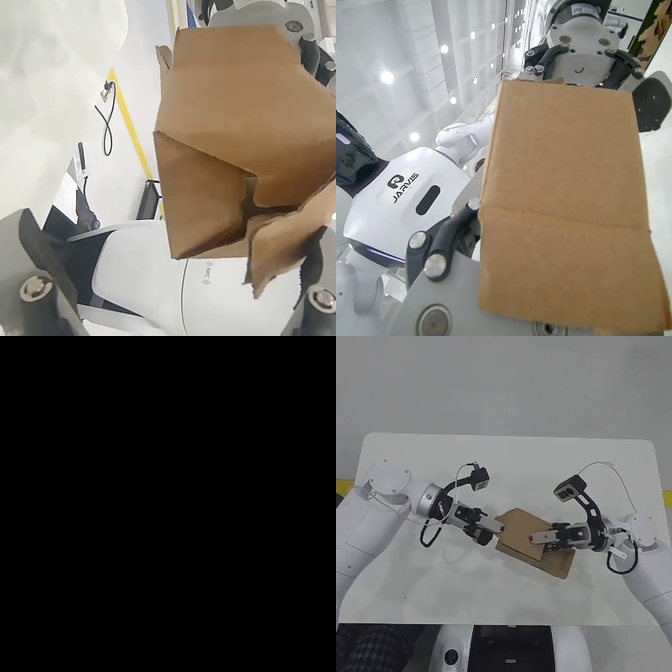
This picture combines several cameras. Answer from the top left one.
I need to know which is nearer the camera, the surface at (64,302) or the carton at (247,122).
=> The surface at (64,302).
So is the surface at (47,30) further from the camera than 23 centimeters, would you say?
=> Yes.
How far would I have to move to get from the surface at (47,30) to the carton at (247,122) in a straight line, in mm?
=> 353 millimeters.
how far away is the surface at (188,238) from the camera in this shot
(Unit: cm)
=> 12.2 centimeters.
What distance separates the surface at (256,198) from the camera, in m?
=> 0.101 meters.
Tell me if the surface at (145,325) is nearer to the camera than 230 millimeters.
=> No.
